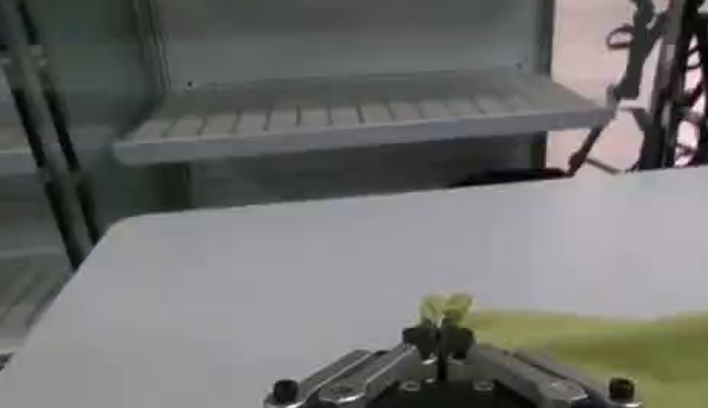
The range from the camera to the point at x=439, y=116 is 943 millimetres.
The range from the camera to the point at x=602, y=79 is 1271 millimetres.
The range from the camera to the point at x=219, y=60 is 1180 millimetres.
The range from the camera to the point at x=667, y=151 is 1050 millimetres.
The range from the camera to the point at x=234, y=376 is 284 millimetres.
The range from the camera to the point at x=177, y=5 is 1133 millimetres.
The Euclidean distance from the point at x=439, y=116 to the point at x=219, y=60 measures 541 millimetres.
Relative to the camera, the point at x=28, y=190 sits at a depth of 1240 millimetres.
